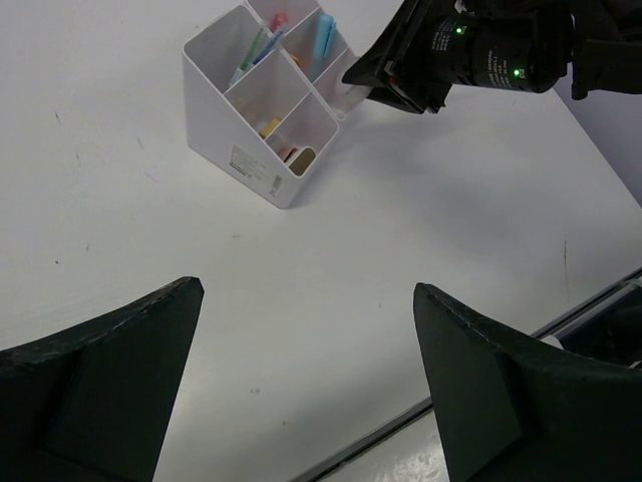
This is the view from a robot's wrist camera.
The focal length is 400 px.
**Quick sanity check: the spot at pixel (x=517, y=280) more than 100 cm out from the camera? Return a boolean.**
False

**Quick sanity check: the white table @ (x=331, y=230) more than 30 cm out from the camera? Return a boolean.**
True

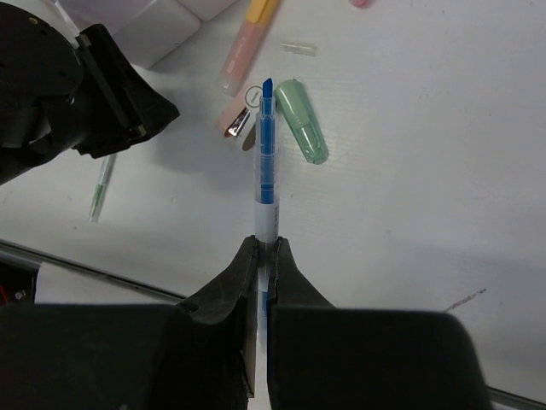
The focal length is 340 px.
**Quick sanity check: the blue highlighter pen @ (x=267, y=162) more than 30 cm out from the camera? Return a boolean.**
False

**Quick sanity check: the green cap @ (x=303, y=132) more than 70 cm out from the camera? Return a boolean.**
False

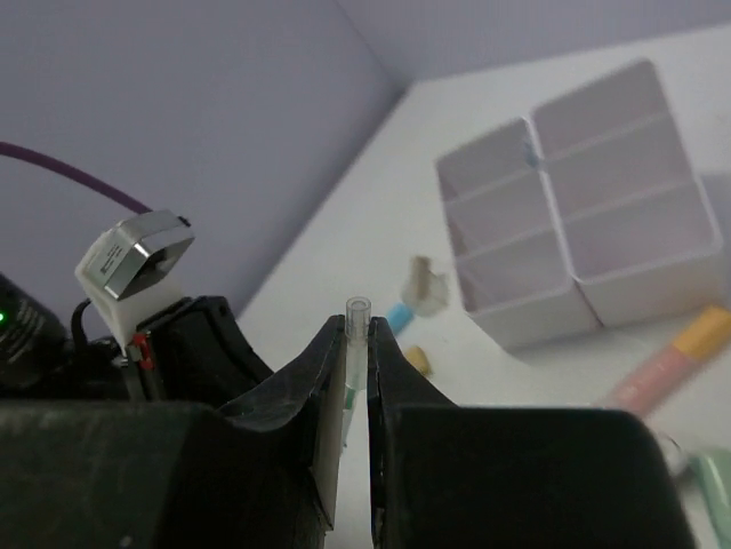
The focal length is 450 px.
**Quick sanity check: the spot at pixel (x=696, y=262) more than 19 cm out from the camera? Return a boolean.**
True

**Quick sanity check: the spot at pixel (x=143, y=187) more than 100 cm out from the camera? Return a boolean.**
False

